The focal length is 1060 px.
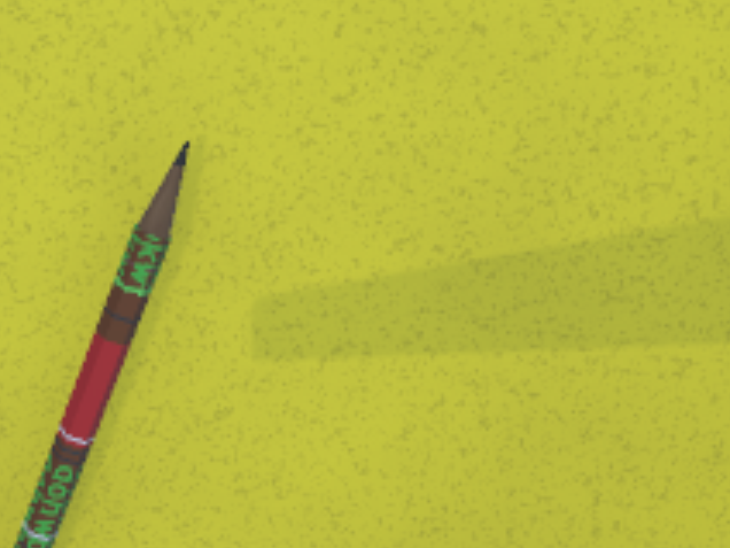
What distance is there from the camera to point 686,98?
0.778 feet

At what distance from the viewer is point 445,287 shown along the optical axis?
0.240 meters

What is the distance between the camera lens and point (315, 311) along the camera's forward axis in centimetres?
23.5

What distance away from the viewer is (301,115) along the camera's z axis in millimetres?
219

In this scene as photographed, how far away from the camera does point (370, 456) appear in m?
0.250

